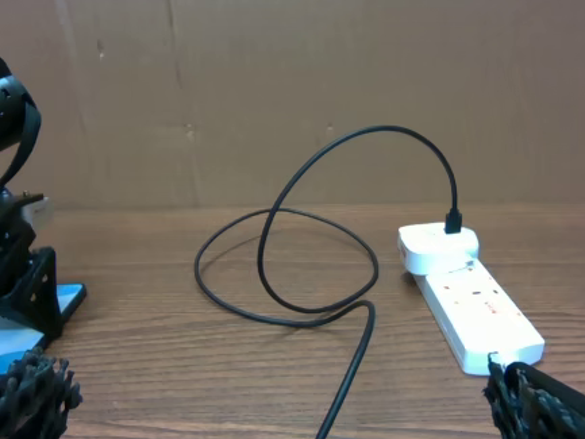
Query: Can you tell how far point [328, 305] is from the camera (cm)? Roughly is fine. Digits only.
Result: 41
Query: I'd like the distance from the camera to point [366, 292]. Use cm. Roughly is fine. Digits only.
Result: 43
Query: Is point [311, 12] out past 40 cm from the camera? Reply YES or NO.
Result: YES.
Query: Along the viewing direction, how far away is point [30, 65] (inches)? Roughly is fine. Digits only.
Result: 23
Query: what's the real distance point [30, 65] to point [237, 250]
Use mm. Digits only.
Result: 374
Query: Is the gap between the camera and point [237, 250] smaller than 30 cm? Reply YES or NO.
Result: NO.
